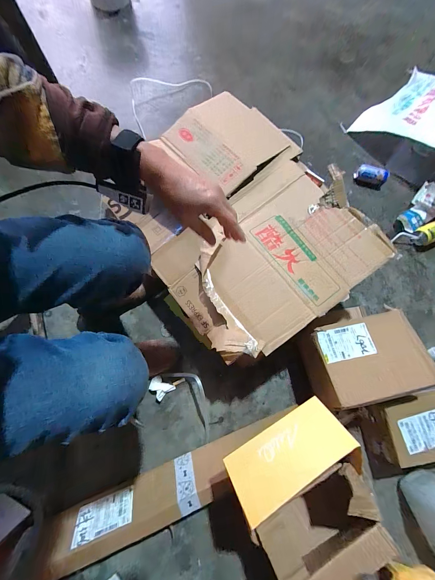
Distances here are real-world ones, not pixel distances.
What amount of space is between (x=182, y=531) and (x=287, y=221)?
869 millimetres

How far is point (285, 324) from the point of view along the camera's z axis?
51.4 cm

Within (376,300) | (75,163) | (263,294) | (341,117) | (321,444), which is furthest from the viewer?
(341,117)

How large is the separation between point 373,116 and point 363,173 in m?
0.267

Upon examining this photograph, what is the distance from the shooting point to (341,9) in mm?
1111

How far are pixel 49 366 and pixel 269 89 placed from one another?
132.4 cm

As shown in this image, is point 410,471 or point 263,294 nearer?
point 263,294

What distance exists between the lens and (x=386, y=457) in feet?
1.977

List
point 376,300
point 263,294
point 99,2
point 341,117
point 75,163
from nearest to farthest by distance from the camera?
point 75,163, point 263,294, point 376,300, point 341,117, point 99,2

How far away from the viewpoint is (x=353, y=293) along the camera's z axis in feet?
2.559

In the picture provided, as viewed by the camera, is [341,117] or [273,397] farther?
[341,117]

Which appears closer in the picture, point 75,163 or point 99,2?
point 75,163

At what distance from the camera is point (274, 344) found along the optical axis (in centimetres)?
51.0

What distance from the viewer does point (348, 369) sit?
0.562m

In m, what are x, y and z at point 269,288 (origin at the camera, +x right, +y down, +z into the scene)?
(0.122, -0.003, 0.546)

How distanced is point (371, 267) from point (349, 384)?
28.6cm

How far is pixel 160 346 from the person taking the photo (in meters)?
0.675

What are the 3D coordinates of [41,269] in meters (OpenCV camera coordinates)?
(-0.235, -0.027, 0.312)

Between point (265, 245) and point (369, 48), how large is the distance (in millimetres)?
1190

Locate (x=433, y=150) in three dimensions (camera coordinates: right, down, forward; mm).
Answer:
(831, -537, 897)

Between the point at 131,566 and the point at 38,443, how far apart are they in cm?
61.3

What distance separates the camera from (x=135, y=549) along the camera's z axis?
593 millimetres

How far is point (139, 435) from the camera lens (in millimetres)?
654
